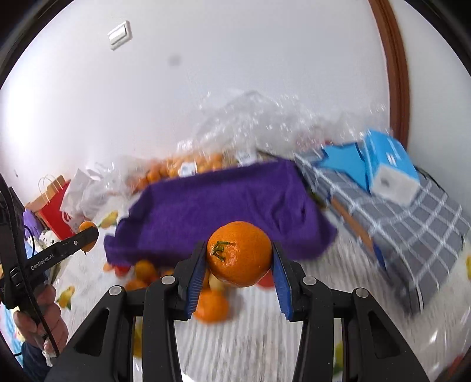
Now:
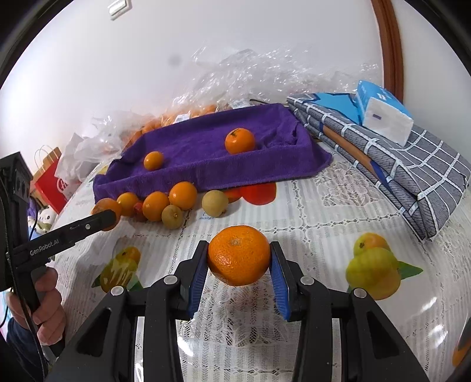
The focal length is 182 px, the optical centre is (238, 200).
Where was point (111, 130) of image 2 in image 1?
[116, 178]
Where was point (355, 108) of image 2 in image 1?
[362, 162]
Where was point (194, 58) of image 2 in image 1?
[198, 100]
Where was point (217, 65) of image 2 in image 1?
[222, 109]
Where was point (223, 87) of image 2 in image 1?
[229, 134]
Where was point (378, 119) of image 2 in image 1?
[386, 186]
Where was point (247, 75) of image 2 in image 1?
[253, 122]
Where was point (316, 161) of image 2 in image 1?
[322, 243]
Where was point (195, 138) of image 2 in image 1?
[202, 196]
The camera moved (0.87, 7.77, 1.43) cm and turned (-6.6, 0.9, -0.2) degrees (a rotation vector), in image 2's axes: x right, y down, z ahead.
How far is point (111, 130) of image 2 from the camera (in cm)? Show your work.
In image 1: (116, 178)
Lens distortion: too large to triangulate
Estimated depth ~ 33.9 cm
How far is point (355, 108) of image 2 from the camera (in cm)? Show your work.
In image 1: (362, 162)
Lens distortion: too large to triangulate
Estimated depth ~ 27.4 cm
